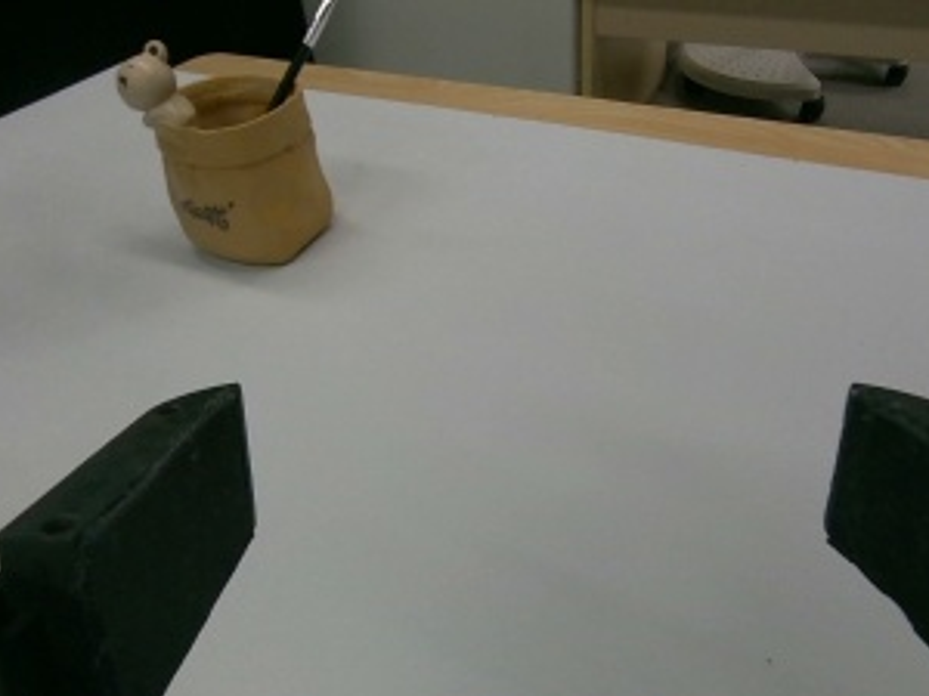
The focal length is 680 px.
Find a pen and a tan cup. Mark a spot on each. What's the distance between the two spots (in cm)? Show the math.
Pen: at (286, 94), depth ~ 33.8 cm
Tan cup: at (246, 177), depth ~ 32.3 cm
Gap across the image ~ 4.9 cm
Depth gap = 33.8 - 32.3 = 1.5 cm
Total distance = sqrt(gap across the image**2 + depth gap**2) = sqrt(4.9**2 + 1.5**2) = 5.1 cm
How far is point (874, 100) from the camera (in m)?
1.787
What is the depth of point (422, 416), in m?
0.269
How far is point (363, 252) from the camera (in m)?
0.361
